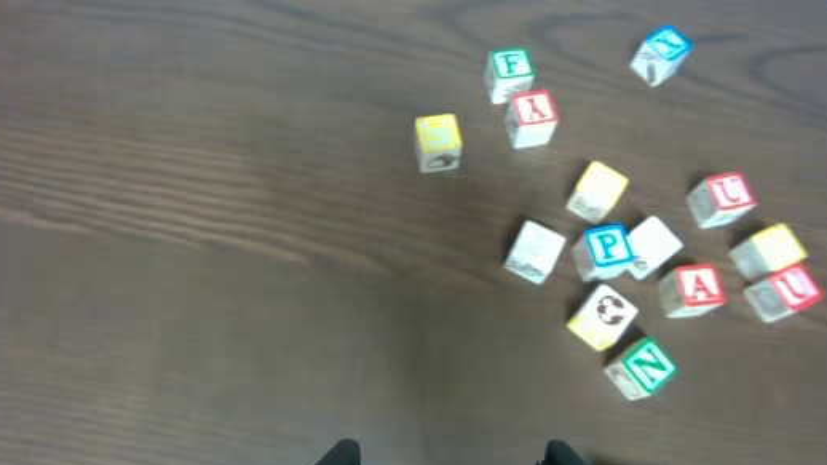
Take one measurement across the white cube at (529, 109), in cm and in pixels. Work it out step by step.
Real size ≈ 4.0 cm
Edges: (527, 91), (535, 144)
Size in pixels = √((535 − 527)² + (144 − 91)²) = 54 px
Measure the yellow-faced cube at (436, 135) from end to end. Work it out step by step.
Real size ≈ 4.0 cm
Edges: (434, 115), (441, 169)
Size in pixels = √((441 − 434)² + (169 − 115)²) = 54 px
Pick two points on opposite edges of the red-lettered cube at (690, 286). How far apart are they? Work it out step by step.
Real size ≈ 3.4 cm
Edges: (685, 265), (697, 313)
Size in pixels = √((697 − 685)² + (313 − 265)²) = 49 px
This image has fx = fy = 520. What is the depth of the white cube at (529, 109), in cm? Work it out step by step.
Depth = focal length × real size / size in pixels = 520 × 4.0 / 54 = 38.5 cm
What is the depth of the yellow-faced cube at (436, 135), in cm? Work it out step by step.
Depth = focal length × real size / size in pixels = 520 × 4.0 / 54 = 38.5 cm
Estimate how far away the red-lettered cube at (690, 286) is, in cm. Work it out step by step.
Depth = focal length × real size / size in pixels = 520 × 3.4 / 49 = 36.1 cm
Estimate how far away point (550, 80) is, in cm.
44.5
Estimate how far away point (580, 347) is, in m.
0.370
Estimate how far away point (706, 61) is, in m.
0.467
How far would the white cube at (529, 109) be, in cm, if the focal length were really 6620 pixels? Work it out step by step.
Depth = focal length × real size / size in pixels = 6620 × 4.0 / 54 = 490.4 cm
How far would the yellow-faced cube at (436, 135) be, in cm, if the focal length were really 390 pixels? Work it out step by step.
Depth = focal length × real size / size in pixels = 390 × 4.0 / 54 = 28.9 cm
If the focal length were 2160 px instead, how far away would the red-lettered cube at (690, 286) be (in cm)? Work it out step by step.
Depth = focal length × real size / size in pixels = 2160 × 3.4 / 49 = 149.9 cm
